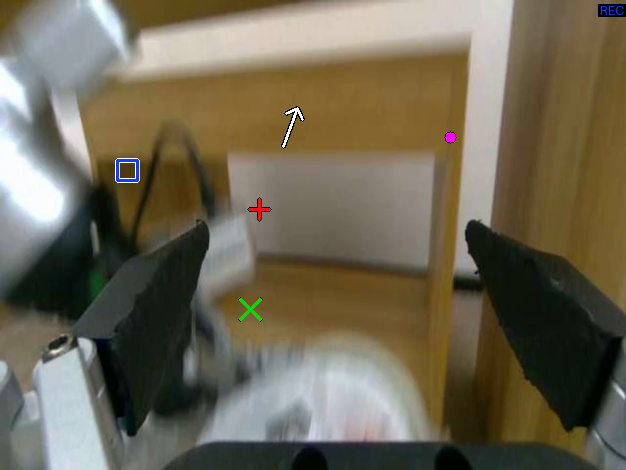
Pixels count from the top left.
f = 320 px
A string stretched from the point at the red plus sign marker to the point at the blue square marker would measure 47.9 centimeters.
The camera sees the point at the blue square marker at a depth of 56.2 centimeters.
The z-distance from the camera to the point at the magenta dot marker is 34.8 centimeters.
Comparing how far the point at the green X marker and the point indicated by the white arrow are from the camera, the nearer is the point indicated by the white arrow.
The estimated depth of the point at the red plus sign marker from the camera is 101.4 centimeters.
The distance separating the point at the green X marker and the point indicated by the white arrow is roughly 47.4 centimeters.
